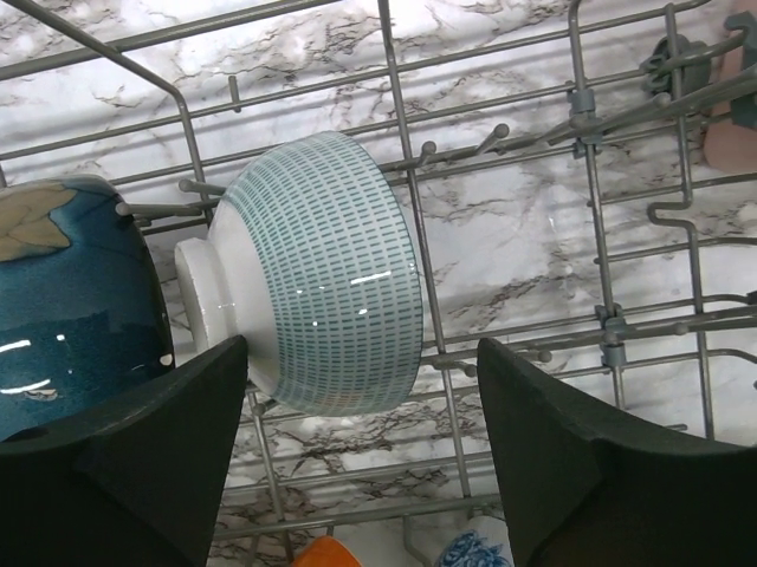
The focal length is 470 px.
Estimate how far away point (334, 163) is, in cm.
15.2
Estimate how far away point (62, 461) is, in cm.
6.4
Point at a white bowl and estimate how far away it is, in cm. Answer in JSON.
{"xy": [303, 268], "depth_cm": 14.2}
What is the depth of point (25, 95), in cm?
28.5
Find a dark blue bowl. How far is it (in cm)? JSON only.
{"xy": [85, 331], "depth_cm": 14.7}
